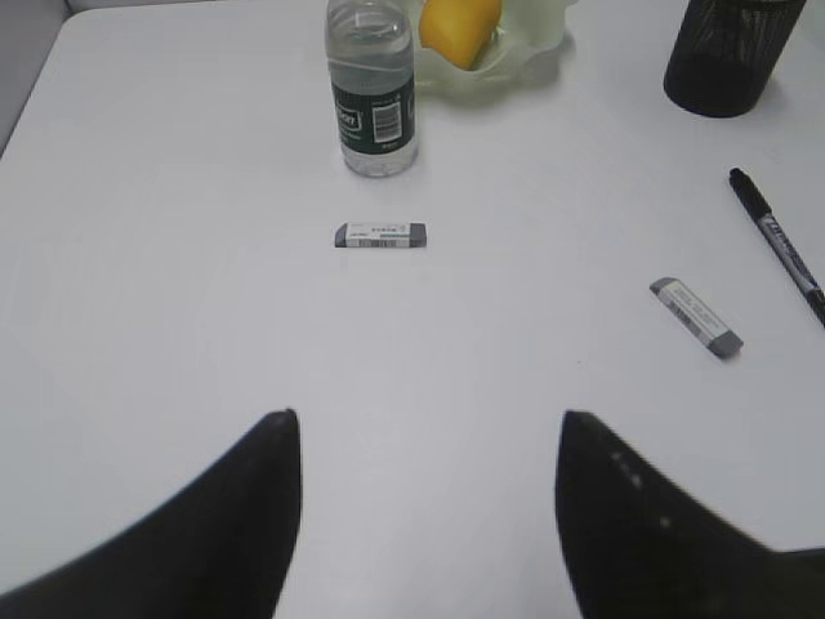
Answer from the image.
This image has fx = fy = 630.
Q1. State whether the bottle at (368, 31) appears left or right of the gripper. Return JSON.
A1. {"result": "left"}

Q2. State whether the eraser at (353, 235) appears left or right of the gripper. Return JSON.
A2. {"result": "left"}

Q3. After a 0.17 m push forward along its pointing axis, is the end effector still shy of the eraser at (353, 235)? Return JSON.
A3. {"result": true}

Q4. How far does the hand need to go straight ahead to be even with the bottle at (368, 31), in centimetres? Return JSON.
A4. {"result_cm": 33.5}

